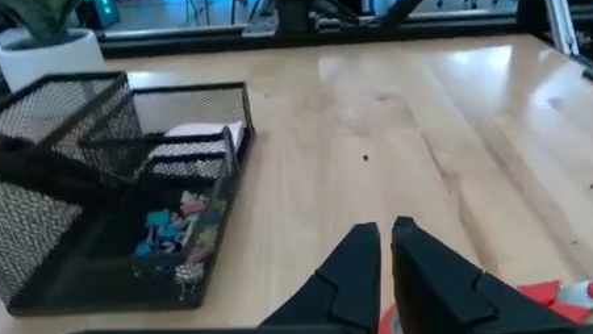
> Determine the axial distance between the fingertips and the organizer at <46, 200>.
130 mm
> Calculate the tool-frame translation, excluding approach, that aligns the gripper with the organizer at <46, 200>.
Left: 186 mm / down: 53 mm
